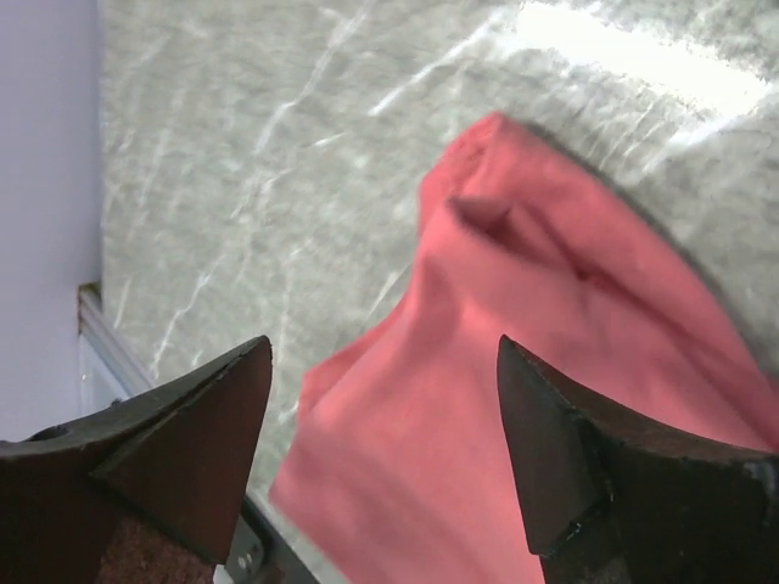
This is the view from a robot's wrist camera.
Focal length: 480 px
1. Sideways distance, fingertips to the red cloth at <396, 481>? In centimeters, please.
0.4 cm to the right.
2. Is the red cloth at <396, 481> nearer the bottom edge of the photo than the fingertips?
Yes.
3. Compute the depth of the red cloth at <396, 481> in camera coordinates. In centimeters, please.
25.1 cm.
